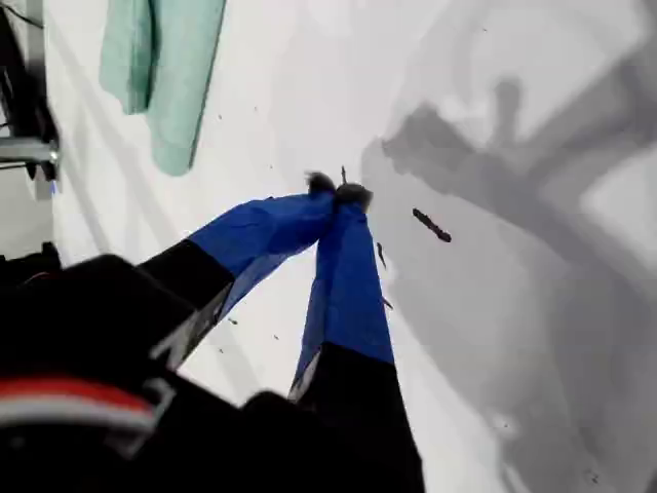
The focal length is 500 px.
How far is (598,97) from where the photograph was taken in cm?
12.5

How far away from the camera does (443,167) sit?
0.163 meters

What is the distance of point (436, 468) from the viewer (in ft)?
0.633

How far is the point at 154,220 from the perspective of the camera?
350mm

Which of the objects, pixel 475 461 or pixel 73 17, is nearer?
pixel 475 461

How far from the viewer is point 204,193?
0.934ft

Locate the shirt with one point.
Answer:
(165, 72)

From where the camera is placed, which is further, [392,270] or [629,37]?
[392,270]

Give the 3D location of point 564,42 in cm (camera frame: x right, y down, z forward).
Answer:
(6.0, -5.2, 12.9)

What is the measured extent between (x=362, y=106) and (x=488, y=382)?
105mm

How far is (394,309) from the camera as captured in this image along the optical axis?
19.2 cm

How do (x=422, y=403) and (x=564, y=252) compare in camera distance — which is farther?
(x=422, y=403)

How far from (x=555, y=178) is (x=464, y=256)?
3.8 centimetres

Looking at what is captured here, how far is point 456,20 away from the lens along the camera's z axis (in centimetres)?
14.9

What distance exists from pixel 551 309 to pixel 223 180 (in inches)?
6.99

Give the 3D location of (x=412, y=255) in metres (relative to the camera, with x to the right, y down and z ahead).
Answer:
(0.031, 0.003, 0.180)

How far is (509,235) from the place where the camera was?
15.1 centimetres

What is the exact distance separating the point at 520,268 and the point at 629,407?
45mm
